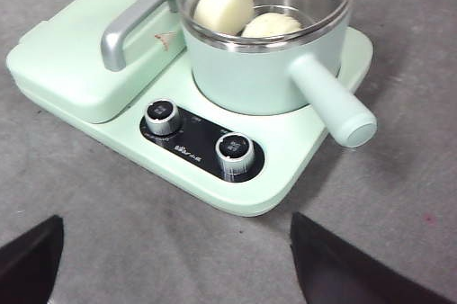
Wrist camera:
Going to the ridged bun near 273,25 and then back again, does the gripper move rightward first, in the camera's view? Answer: yes
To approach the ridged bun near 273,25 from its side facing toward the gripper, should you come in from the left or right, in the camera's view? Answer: left
